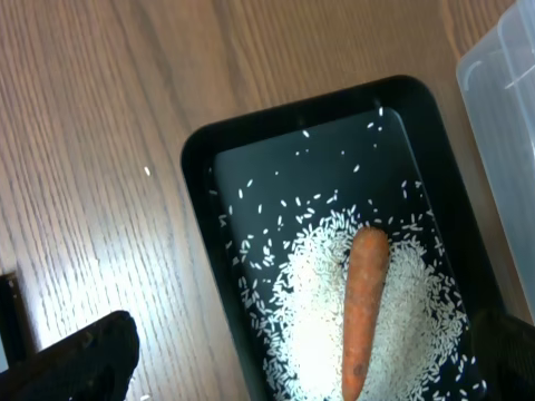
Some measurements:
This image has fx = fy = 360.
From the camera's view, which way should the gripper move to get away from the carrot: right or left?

left

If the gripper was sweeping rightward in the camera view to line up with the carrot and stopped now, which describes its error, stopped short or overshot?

stopped short

